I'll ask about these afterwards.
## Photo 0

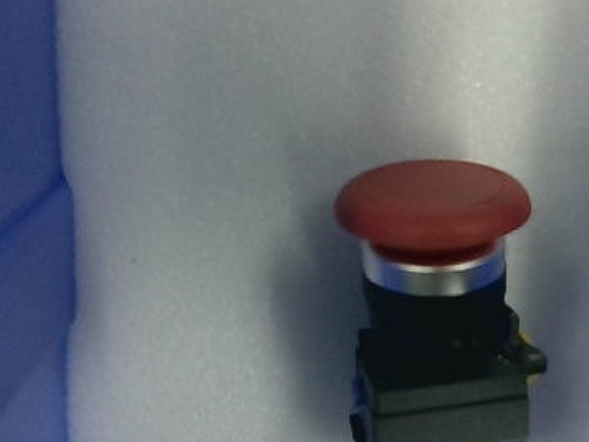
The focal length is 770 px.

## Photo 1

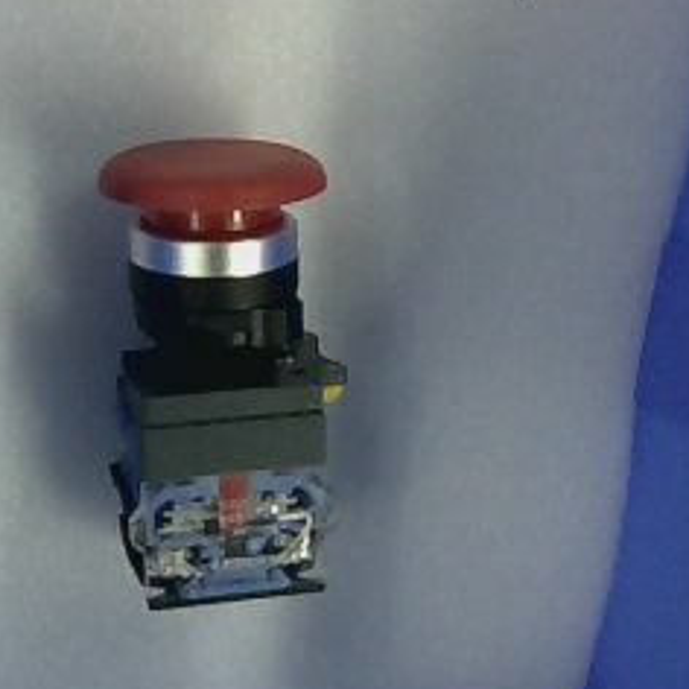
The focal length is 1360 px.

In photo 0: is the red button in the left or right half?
Right.
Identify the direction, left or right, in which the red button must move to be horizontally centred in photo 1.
Right.
